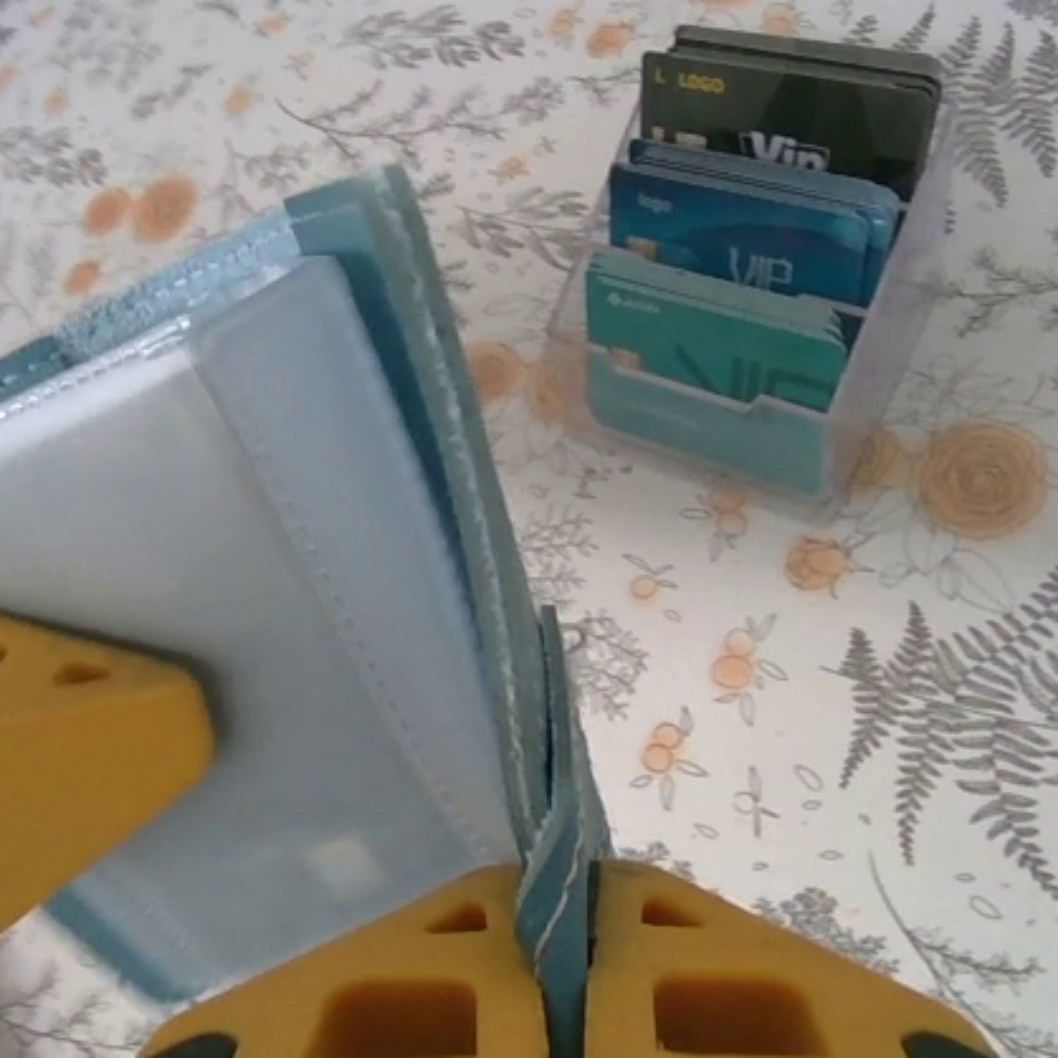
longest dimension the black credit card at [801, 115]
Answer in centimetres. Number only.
9.4
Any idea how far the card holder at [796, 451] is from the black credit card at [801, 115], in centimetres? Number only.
10.2
